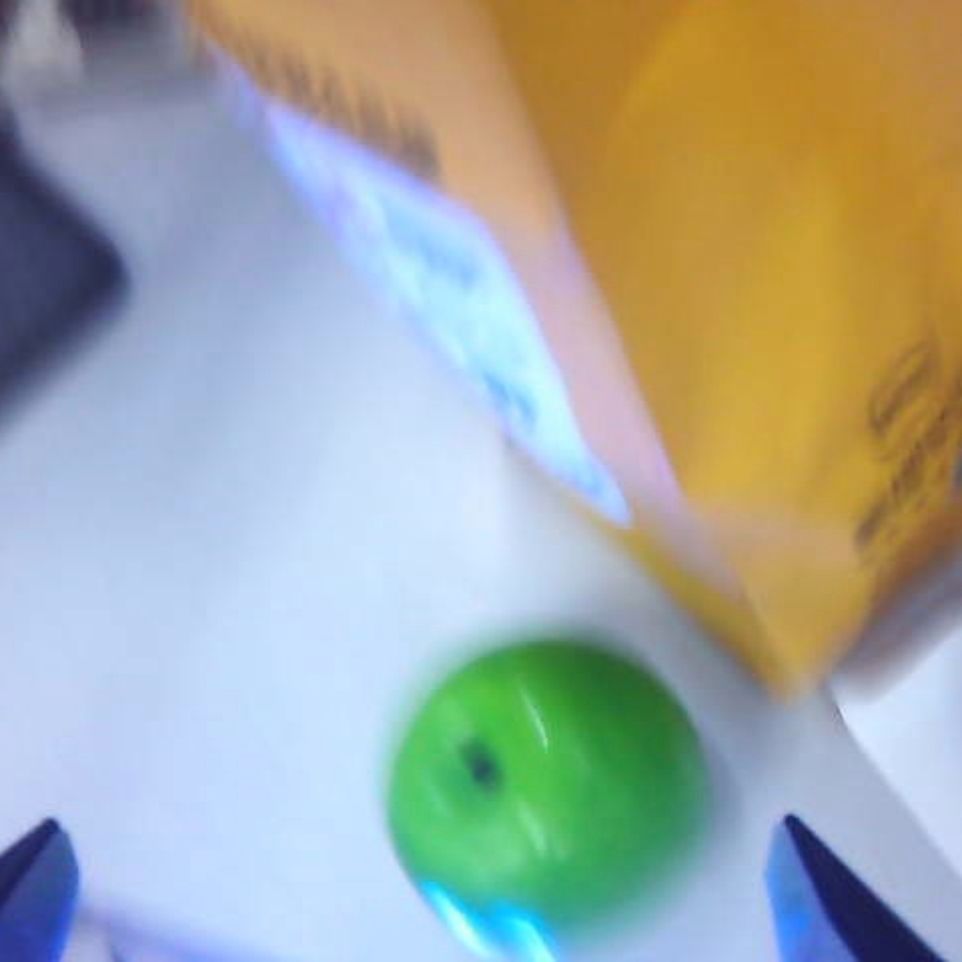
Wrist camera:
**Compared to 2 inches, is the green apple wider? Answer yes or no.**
yes

